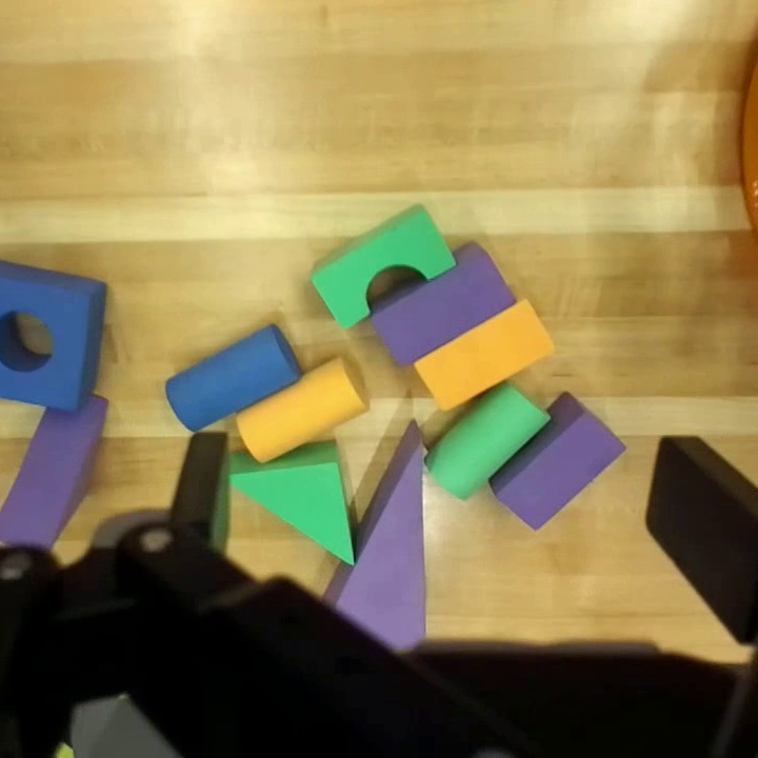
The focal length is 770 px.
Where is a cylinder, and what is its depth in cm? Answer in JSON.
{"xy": [301, 410], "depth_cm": 45.9}
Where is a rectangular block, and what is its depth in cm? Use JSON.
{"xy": [483, 354], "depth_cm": 44.6}
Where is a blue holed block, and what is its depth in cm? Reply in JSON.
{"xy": [31, 332], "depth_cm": 49.0}
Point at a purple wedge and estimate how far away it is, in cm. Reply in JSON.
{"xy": [390, 558], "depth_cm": 50.0}
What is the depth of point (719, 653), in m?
0.561
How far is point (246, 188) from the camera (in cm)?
46.7
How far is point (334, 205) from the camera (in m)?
0.467
